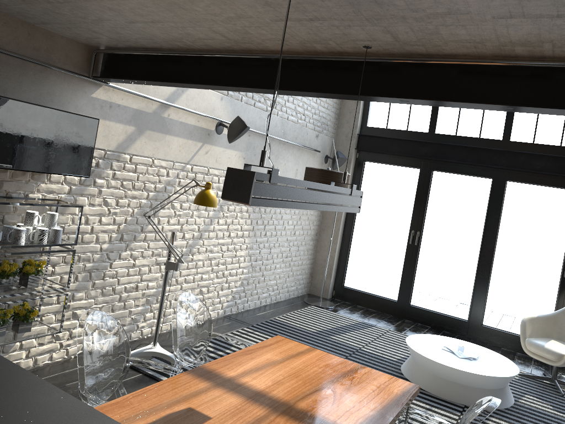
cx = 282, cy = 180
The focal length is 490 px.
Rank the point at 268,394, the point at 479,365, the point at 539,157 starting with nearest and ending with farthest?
the point at 268,394 → the point at 479,365 → the point at 539,157

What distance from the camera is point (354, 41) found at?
2449 mm

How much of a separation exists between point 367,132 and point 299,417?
19.7ft

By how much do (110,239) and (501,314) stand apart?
740cm

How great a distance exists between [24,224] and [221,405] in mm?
2035

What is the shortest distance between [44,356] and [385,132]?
5532mm

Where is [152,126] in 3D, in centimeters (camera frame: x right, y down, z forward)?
(-116, -48, 437)

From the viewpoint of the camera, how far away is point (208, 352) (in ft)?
15.1

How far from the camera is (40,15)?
3015 mm

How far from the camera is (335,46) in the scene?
8.51 ft

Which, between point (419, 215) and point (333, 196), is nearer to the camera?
point (333, 196)

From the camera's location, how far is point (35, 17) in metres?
3.09

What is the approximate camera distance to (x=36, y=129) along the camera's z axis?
3022 mm

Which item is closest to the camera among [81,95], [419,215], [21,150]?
[21,150]

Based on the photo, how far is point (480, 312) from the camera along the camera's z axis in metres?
6.71

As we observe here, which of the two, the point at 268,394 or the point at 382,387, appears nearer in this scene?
the point at 268,394

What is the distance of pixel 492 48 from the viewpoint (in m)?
2.21

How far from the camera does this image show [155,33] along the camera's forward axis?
9.76 ft

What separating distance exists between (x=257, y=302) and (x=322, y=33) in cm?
470

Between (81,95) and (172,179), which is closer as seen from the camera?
(81,95)

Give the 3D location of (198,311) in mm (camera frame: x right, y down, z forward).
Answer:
(-527, 819, 3060)

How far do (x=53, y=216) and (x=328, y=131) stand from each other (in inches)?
191

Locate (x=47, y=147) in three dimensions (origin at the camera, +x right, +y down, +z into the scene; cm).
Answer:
(-150, -21, 310)
